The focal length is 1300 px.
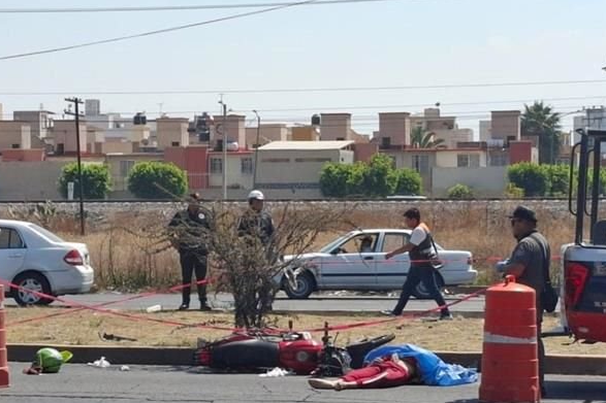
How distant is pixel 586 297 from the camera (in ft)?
40.1

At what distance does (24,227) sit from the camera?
22.3 m

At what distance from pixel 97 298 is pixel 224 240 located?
26.6ft

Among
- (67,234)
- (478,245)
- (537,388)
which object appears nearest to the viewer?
(537,388)

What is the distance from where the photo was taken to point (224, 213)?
16.7 metres

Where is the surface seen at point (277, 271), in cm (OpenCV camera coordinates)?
(-31, 85, 1575)

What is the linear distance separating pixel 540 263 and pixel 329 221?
5.03 m

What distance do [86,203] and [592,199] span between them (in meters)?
59.3

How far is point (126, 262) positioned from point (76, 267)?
3.14 metres

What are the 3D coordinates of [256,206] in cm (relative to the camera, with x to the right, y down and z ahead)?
(-62, 7, 1722)

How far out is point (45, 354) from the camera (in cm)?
1360

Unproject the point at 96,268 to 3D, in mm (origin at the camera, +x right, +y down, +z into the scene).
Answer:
(-4094, 1332, 25577)

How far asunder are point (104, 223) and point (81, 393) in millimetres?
40610

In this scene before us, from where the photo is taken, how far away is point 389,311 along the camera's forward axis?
20.2m

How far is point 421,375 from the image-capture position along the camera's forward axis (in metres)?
12.6

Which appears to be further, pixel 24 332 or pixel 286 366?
pixel 24 332

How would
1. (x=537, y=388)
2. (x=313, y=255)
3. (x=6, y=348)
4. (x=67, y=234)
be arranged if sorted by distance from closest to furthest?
(x=537, y=388)
(x=6, y=348)
(x=313, y=255)
(x=67, y=234)

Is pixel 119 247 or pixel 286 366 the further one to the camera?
pixel 119 247

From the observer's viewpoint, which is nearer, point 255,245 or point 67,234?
point 255,245

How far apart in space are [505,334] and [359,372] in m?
1.86

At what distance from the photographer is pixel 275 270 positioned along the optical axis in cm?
1570

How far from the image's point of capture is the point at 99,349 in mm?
14622

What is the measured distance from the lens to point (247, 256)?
1562 cm
